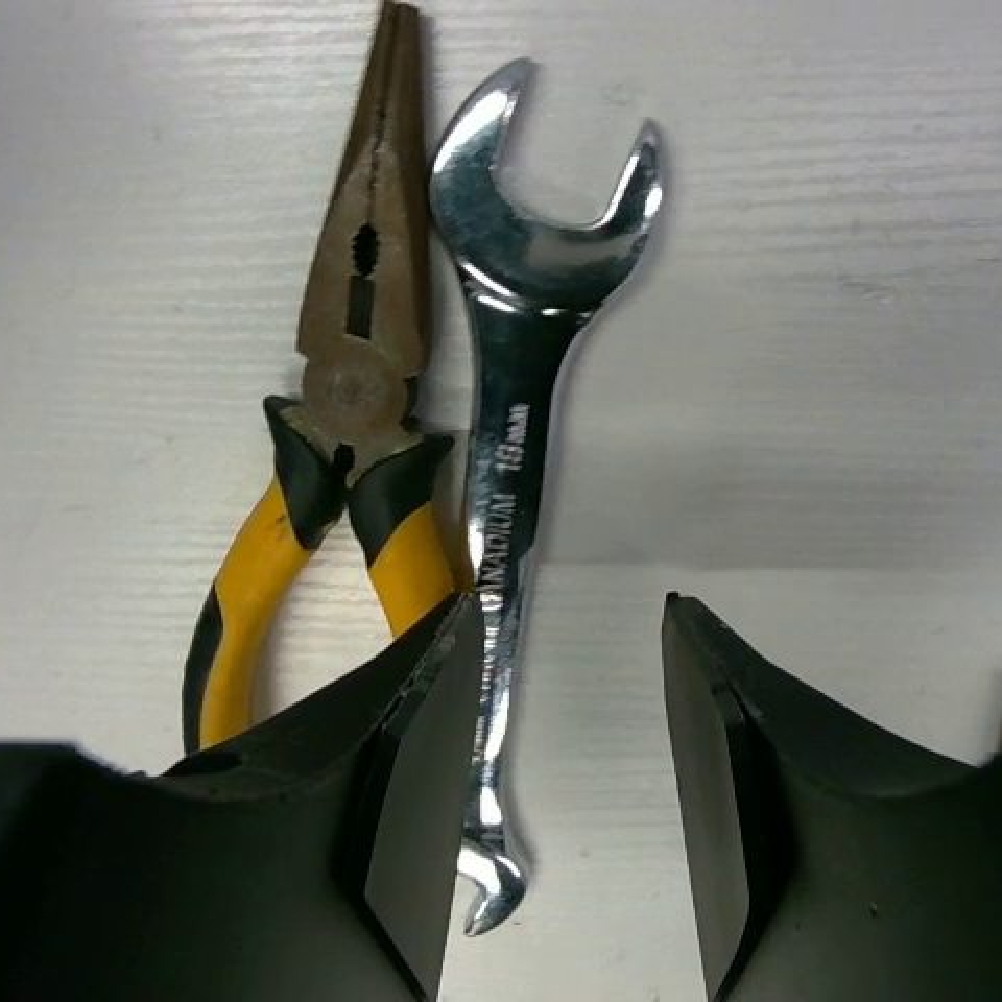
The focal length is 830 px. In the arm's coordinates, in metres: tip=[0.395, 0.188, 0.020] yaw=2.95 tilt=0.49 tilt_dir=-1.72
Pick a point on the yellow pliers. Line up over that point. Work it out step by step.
Yellow pliers: at (360, 397)
Spot straight below the gripper: (571, 578)
Error right in the image ≈ -0.035 m
Error up in the image ≈ 0.039 m
Image right, in the arm's axes = (cos(yaw), sin(yaw)) = (cos(2.95), sin(2.95)) = (-0.982, 0.190)
Image up, in the arm's axes = (-sin(yaw), cos(yaw)) = (-0.190, -0.982)
Move = error right × image right + error up × image up = -0.035 × (-0.982, 0.190) + 0.039 × (-0.190, -0.982) = (0.027, -0.045) m
Goal = tip + move = (0.395, 0.188) + (0.027, -0.045) = (0.422, 0.143) m
Distance to move = √(0.027² + (-0.045)²) = 0.052 m
Lined up before moving (within 0.02 m)? 0.052 ≥ 0.02, so no
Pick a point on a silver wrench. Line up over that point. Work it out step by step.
Silver wrench: at (502, 462)
Spot straight below the gripper: (571, 578)
Error right in the image ≈ -0.012 m
Error up in the image ≈ 0.025 m
Image right, in the arm's axes = (cos(yaw), sin(yaw)) = (cos(2.95), sin(2.95)) = (-0.982, 0.190)
Image up, in the arm's axes = (-sin(yaw), cos(yaw)) = (-0.190, -0.982)
Move = error right × image right + error up × image up = -0.012 × (-0.982, 0.190) + 0.025 × (-0.190, -0.982) = (0.007, -0.027) m
Goal = tip + move = (0.395, 0.188) + (0.007, -0.027) = (0.402, 0.161) m
Distance to move = √(0.007² + (-0.027)²) = 0.028 m
Lined up before moving (within 0.02 m)? 0.028 ≥ 0.02, so no
